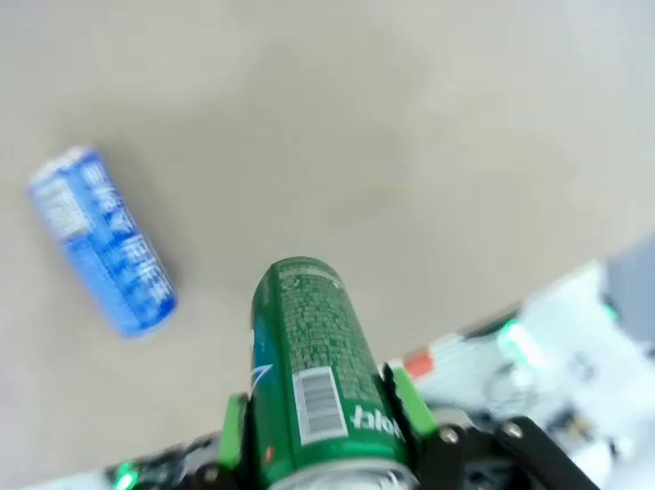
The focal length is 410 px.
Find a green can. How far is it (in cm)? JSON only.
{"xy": [309, 376], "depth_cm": 12.7}
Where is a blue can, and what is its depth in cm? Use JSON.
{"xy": [105, 241], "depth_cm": 24.0}
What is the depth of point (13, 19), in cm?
19.0
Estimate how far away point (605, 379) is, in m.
0.393
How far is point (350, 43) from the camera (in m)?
0.237
